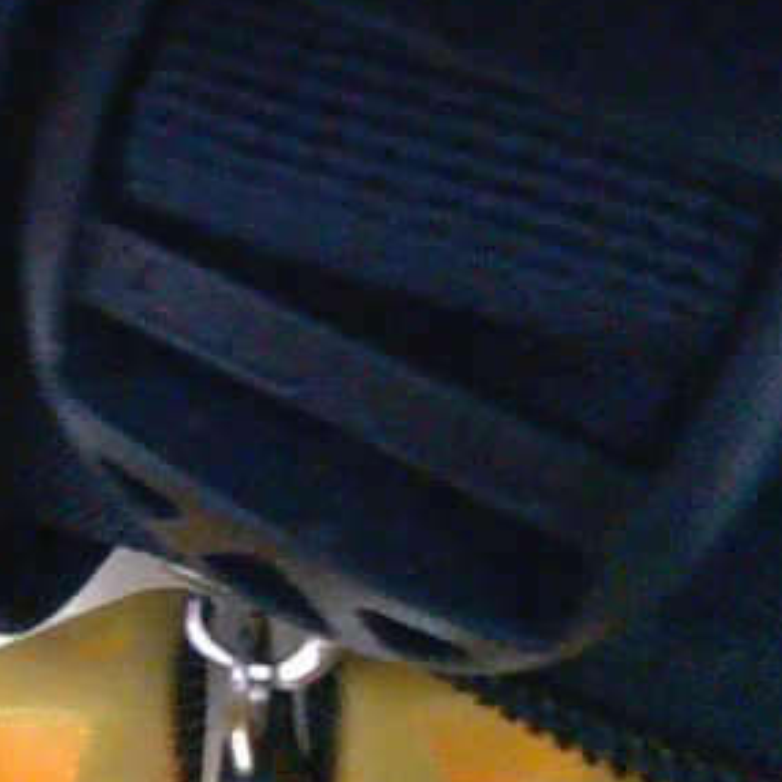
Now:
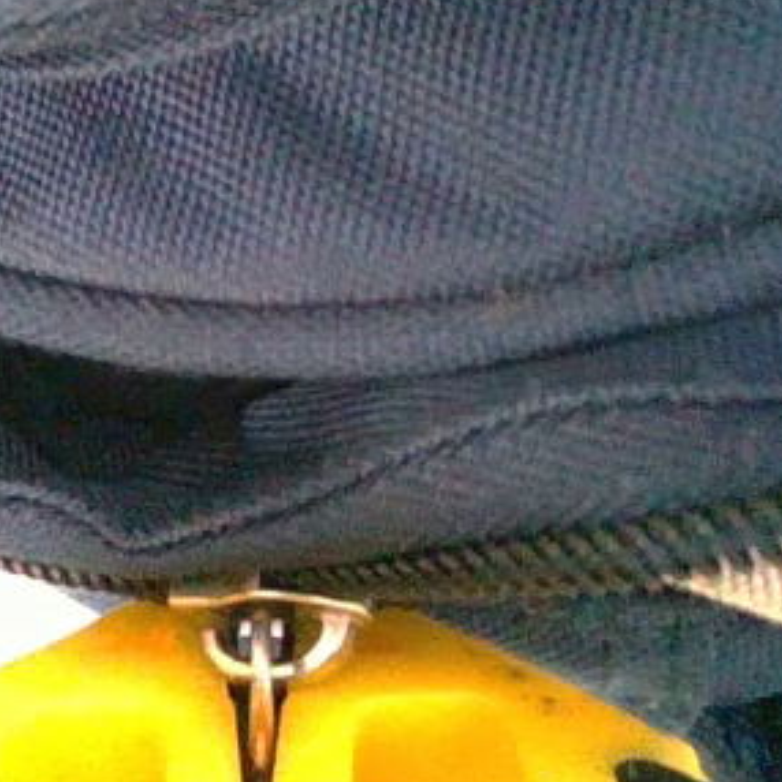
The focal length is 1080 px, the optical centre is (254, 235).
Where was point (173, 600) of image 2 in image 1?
moved
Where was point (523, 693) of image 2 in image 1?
moved
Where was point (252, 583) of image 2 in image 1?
moved
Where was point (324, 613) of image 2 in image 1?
moved
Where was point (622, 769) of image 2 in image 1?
on the gripper
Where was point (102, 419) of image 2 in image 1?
out of view
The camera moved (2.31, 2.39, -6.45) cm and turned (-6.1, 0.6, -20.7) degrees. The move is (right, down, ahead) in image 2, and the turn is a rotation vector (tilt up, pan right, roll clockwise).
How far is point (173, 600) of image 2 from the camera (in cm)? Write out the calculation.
Match in image 1: it moved, so can't triangulate
Estimated depth ~ 8.3 cm
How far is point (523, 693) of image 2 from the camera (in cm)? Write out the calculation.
Match in image 1: it moved, so can't triangulate
Estimated depth ~ 7.1 cm
